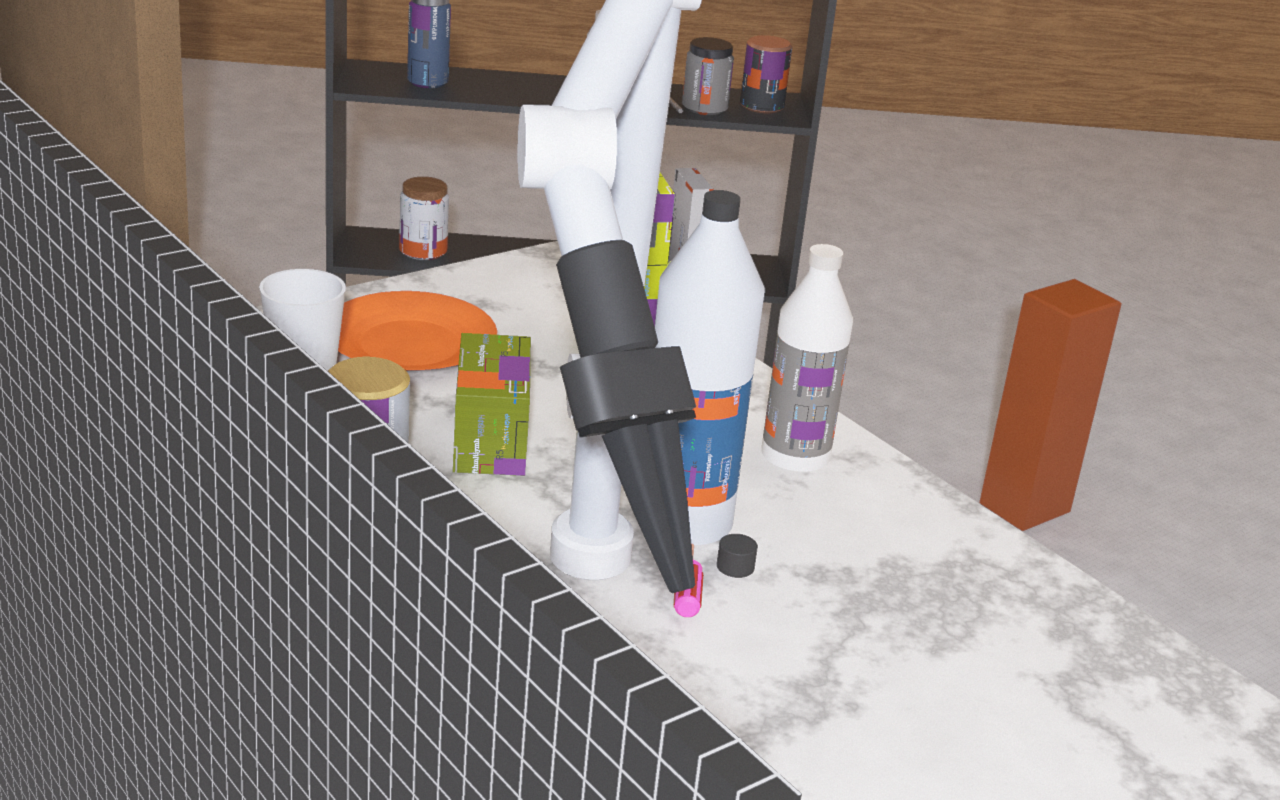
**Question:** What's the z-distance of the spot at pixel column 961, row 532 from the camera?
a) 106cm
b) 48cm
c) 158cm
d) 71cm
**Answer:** c

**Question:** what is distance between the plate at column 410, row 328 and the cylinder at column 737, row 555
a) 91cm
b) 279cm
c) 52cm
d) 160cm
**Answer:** c

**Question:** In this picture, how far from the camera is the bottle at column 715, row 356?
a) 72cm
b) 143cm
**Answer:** b

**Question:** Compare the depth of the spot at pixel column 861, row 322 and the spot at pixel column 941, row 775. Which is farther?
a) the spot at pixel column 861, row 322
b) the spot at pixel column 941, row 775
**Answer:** a

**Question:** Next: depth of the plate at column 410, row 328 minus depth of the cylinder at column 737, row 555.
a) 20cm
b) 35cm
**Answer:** b

